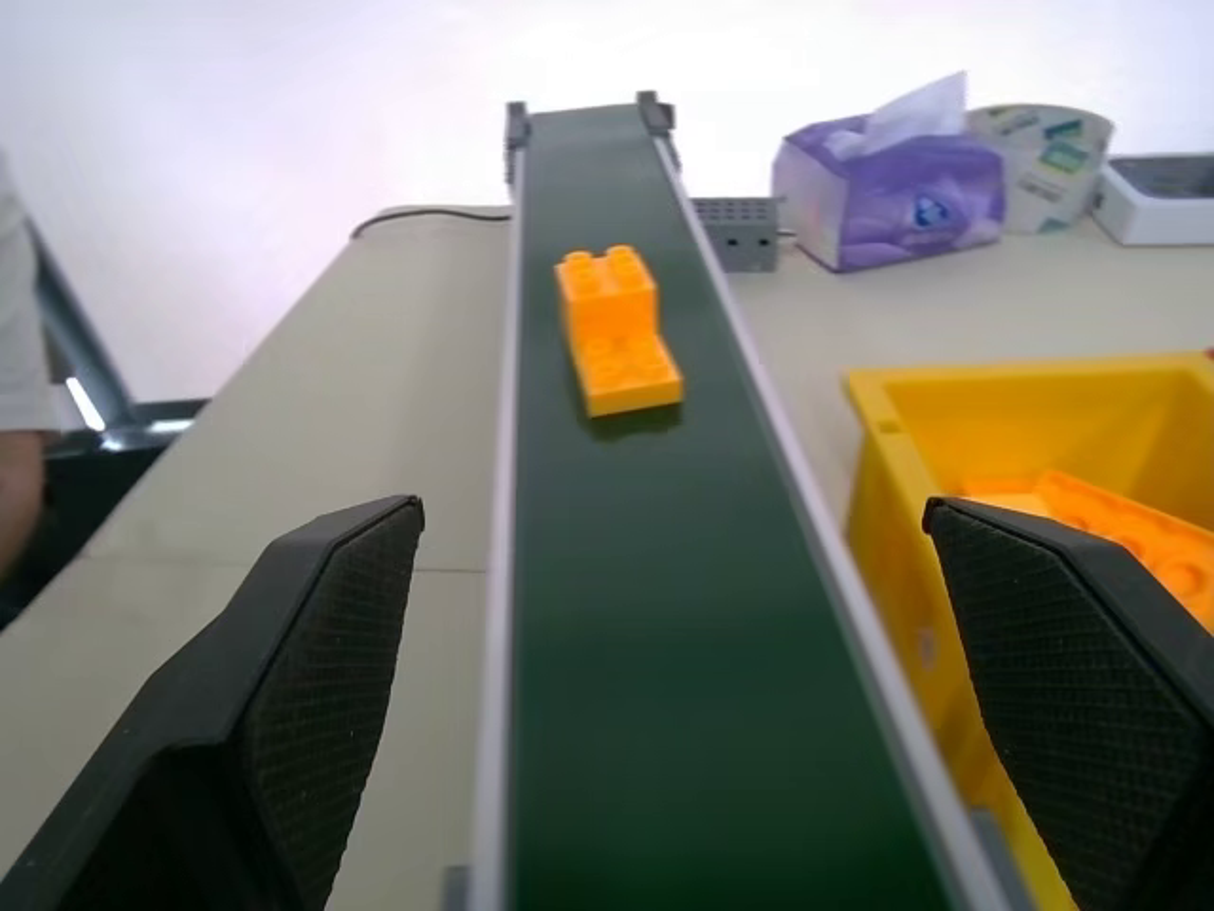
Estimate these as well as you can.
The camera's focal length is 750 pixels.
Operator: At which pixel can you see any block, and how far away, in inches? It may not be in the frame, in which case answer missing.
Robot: (619, 331), 10.3 inches
